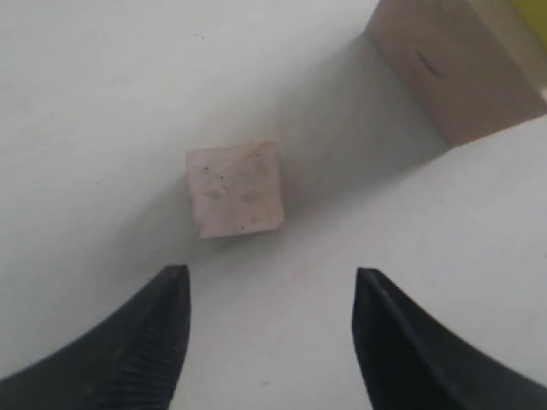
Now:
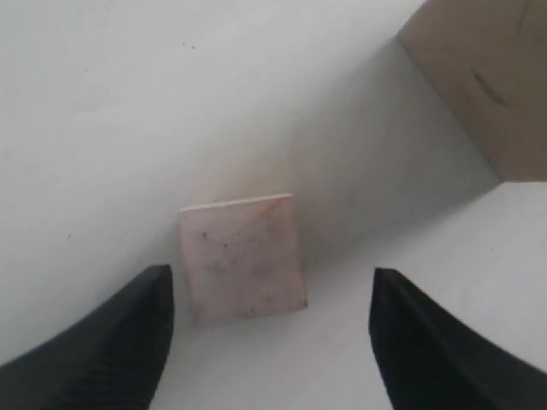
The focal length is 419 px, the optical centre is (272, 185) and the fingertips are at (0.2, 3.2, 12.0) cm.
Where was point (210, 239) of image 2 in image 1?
[210, 172]
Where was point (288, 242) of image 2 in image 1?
[271, 175]
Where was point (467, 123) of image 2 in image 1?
[419, 99]
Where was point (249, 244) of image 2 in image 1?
[240, 177]
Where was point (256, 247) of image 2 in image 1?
[246, 179]
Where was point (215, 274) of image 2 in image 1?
[214, 199]
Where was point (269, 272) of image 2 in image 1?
[256, 199]
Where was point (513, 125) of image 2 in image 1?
[448, 92]
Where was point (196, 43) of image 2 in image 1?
[203, 35]
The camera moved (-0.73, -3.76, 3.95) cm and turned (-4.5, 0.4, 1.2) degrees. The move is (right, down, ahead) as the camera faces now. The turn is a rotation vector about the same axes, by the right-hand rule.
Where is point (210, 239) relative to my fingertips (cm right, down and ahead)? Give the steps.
In image 1: (210, 172)
Lens distortion: small
Without the rotation = (210, 172) rotated by (4.5, -0.4, -1.2) degrees = (206, 140)
Parallax in y = 140 - 239 = -99 px
Pixels from centre = 140 - 185 = -45 px
Depth = (focal length * move down - pixels from centre * move ahead) / parallax = (419 * (-3.76) - (-45) * 3.95) / (-99) = (-1575.44 - (-177.75)) / (-99) = -1397.69 / (-99) = 14.1 cm
Right of the camera = (x - centre x) * depth / focal length = (210 - 272) * 14.1 / 419 = -2.1 cm
Down from the camera = (y - centre y) * depth / focal length = (239 - 185) * 14.1 / 419 = 1.8 cm
Offset = (right, down, depth) - fingertips = (-2.1, 1.8, 14.1) - (0.2, 3.2, 12.0) = (-2.3, -1.4, 2.1) cm
If I closed now, would that point be between the fingertips? no
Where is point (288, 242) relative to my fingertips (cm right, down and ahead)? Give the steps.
In image 1: (271, 175)
Lens distortion: small
Without the rotation = (271, 175) rotated by (4.5, -0.4, -1.2) degrees = (268, 142)
Parallax in y = 142 - 242 = -100 px
Pixels from centre = 142 - 185 = -43 px
Depth = (focal length * move down - pixels from centre * move ahead) / parallax = (419 * (-3.76) - (-43) * 3.95) / (-100) = (-1575.44 - (-169.85)) / (-100) = -1405.59 / (-100) = 14.1 cm
Right of the camera = (x - centre x) * depth / focal length = (288 - 272) * 14.1 / 419 = 0.5 cm
Down from the camera = (y - centre y) * depth / focal length = (242 - 185) * 14.1 / 419 = 1.9 cm
Offset = (right, down, depth) - fingertips = (0.5, 1.9, 14.1) - (0.2, 3.2, 12.0) = (0.3, -1.3, 2.1) cm
If I closed now, would that point be between the fingertips? no
